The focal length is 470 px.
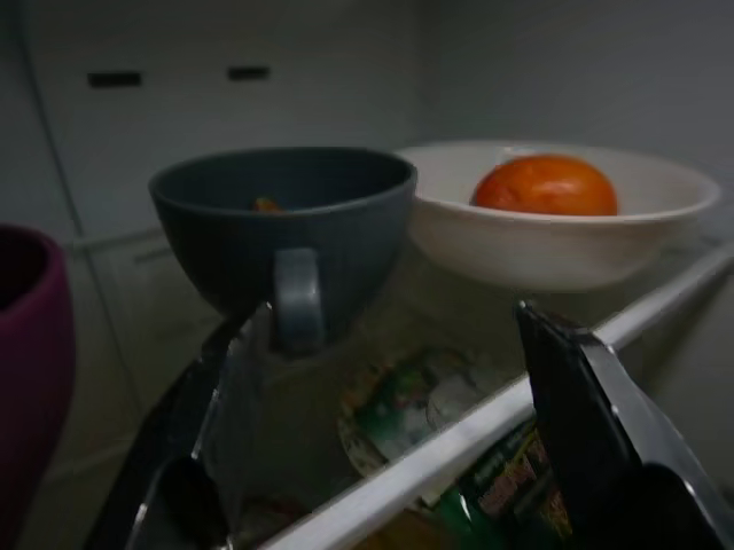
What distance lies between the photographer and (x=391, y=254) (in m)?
0.17

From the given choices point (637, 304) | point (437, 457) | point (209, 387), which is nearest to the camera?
point (209, 387)

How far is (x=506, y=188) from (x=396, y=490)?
170 mm

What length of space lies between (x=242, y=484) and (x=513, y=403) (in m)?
0.10

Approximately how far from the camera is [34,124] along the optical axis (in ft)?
0.85

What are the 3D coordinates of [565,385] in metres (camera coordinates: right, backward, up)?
(0.033, -0.081, -0.020)

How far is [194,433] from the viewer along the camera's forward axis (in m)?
0.06

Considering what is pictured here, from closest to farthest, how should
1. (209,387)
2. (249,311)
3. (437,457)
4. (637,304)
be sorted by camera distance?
(209,387) → (249,311) → (437,457) → (637,304)

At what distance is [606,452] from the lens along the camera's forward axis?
0.07 metres

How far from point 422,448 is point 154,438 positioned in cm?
9.2

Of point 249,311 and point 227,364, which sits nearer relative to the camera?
point 227,364

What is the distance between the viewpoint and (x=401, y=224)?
0.543 ft

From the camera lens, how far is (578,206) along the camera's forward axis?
224mm

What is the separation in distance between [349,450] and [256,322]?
242 mm

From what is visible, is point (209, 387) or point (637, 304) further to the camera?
point (637, 304)

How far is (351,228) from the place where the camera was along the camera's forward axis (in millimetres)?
144

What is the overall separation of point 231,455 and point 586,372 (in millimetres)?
59

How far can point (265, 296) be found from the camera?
142 millimetres

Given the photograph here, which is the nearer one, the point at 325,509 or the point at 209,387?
the point at 209,387

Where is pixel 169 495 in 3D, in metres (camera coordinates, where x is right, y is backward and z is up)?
(-0.029, -0.063, -0.031)

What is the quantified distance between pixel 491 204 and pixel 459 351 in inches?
6.76

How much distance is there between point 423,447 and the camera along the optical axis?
140 millimetres

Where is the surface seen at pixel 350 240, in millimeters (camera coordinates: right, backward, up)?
(-8, -146, 9)
